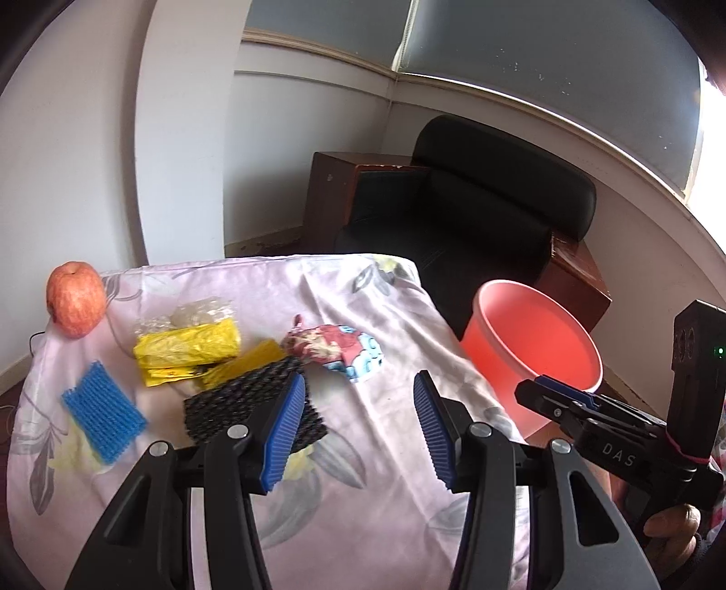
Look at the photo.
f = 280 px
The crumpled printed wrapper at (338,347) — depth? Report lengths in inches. 8.6
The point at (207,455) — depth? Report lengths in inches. 2.4
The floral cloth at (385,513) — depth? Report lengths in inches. 6.3
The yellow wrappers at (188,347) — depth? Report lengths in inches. 7.3
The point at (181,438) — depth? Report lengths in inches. 6.5
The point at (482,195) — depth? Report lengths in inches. 37.0
